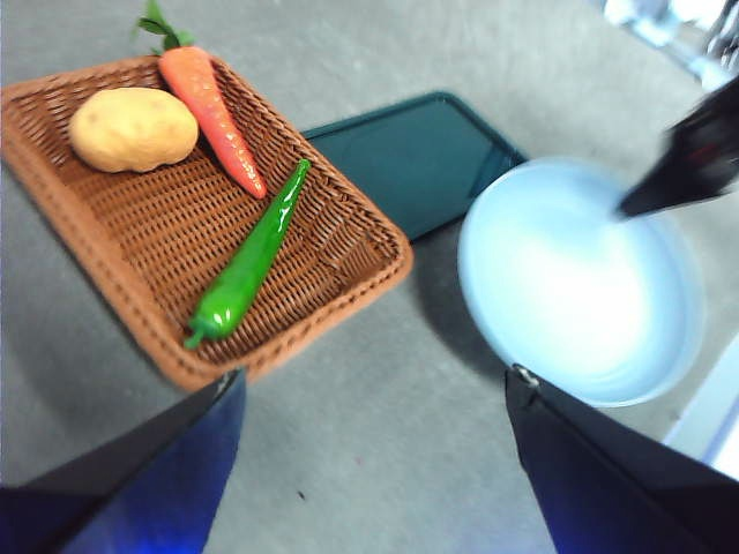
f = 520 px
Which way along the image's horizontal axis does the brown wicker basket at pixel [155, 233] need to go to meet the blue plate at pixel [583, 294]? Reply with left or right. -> right
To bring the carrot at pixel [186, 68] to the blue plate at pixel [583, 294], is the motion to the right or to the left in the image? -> right
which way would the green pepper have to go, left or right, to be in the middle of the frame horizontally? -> right
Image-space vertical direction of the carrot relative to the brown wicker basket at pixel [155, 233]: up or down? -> up
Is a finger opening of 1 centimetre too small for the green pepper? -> yes
